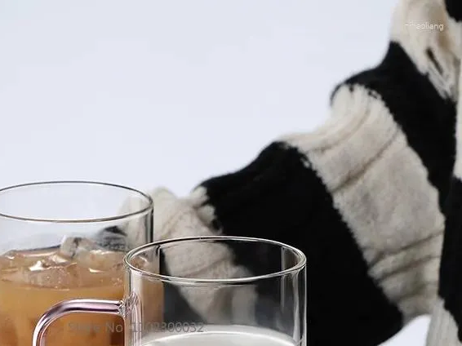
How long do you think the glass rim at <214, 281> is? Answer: 3.1 in
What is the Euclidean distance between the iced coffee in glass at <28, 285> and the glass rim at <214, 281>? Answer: 4.6 in
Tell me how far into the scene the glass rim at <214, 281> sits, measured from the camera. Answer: 27.1 in
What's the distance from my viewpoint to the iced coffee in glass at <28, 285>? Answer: 30.3 in
